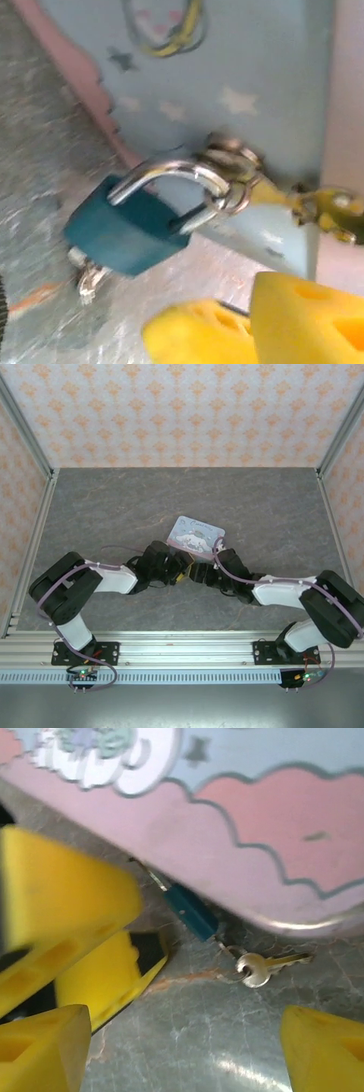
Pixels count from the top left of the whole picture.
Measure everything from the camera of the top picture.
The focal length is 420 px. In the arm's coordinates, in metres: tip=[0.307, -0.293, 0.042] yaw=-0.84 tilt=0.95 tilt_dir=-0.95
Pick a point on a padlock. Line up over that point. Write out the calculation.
Padlock: pixel (126, 230)
Going straight down, the gripper lands at: (32, 237)
Error right in the picture ≈ 0.009 m
Error up in the picture ≈ 0.008 m
Picture right, in the arm's axes = (cos(yaw), sin(yaw)) = (cos(-0.84), sin(-0.84)) = (0.667, -0.745)
Picture up, in the arm's axes = (-sin(yaw), cos(yaw)) = (0.745, 0.667)
Move = error right · picture right + error up · picture up = 0.009 · (0.667, -0.745) + 0.008 · (0.745, 0.667) = (0.012, -0.001) m
Goal = tip + move = (0.307, -0.293) + (0.012, -0.001) = (0.319, -0.294) m
Length of the move = √(0.012² + (-0.001)²) = 0.012 m
Lined up already (within 0.02 m)? 0.012 < 0.02, so yes
